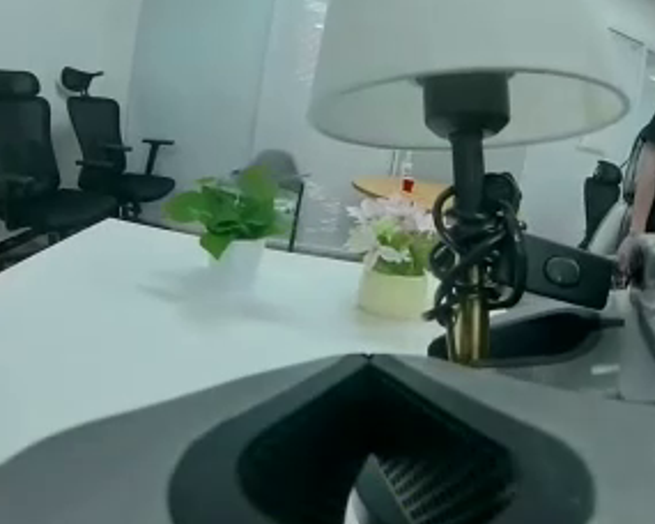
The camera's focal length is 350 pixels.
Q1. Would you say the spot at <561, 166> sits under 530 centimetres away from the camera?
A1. yes

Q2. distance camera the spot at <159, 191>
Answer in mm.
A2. 2223 millimetres

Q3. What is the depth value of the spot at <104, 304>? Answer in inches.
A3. 18.7 inches

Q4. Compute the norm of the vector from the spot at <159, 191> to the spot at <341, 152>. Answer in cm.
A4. 131.5 centimetres

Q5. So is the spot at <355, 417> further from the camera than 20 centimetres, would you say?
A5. no

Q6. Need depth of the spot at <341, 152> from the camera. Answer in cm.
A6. 246.4 centimetres

